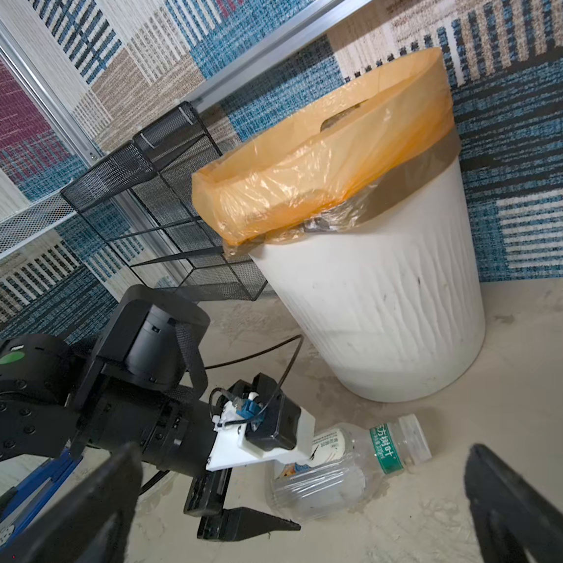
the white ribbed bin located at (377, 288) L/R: Right.
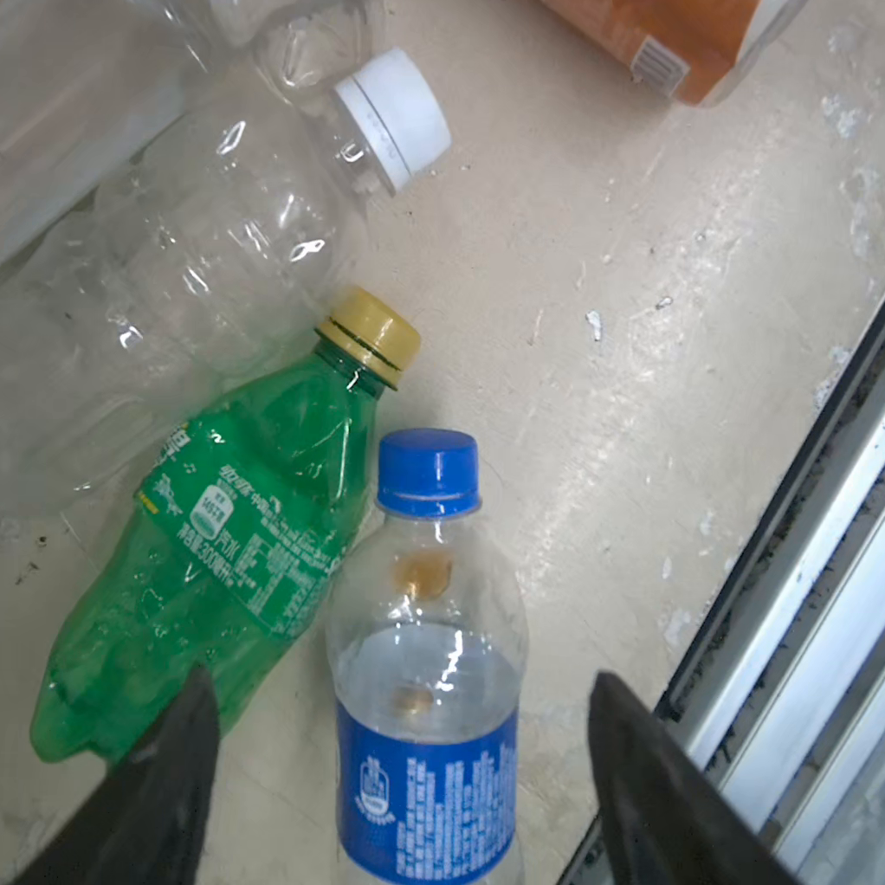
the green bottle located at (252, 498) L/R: Left.
